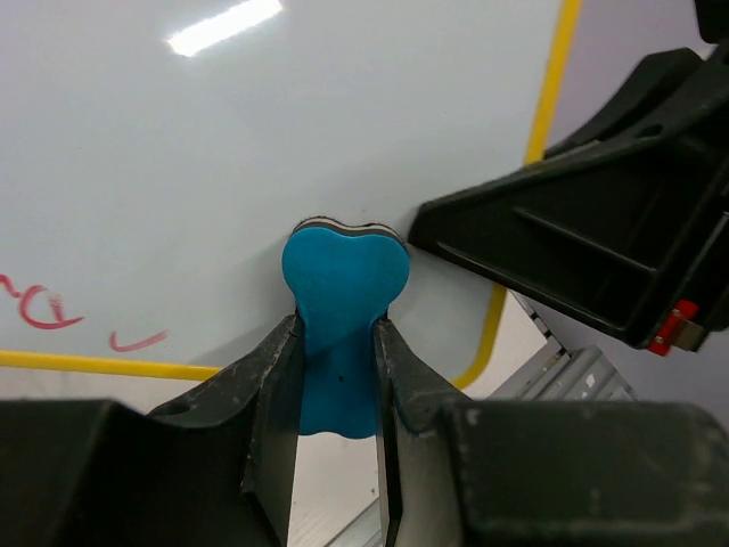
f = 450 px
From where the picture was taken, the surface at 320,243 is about 12.8 centimetres away.
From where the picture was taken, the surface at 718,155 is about 13.3 centimetres away.
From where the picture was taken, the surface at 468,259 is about 14.2 centimetres away.
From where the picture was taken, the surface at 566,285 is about 15.0 centimetres away.
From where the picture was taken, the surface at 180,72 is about 12.1 centimetres away.
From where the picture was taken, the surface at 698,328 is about 13.9 centimetres away.
